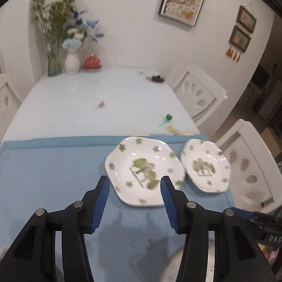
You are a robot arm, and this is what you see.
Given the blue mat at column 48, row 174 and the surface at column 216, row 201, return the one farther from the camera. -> the surface at column 216, row 201
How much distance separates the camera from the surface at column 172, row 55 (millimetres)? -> roughly 777 millimetres
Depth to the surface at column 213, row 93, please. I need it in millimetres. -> roughly 555 millimetres
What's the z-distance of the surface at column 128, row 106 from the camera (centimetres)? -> roughly 51.5 centimetres
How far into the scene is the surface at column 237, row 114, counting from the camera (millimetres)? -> roughly 2572 millimetres
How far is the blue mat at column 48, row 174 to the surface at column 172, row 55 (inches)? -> roughly 38.0 inches
